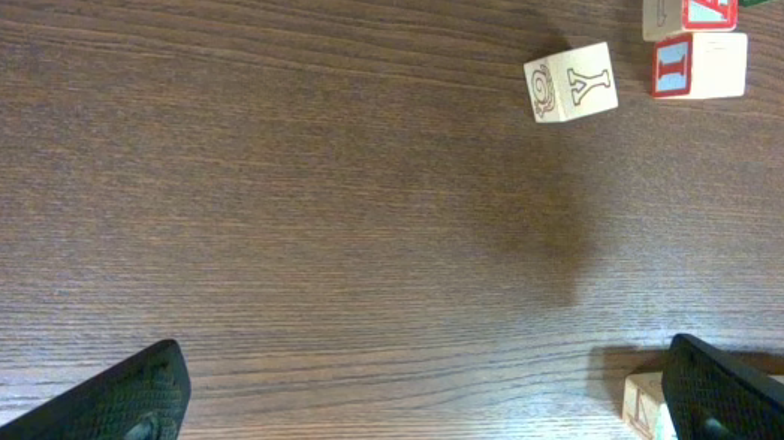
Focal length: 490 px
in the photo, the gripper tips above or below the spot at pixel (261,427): Above.
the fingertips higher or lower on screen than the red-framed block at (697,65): Lower.
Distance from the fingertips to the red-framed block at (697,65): 210 millimeters.
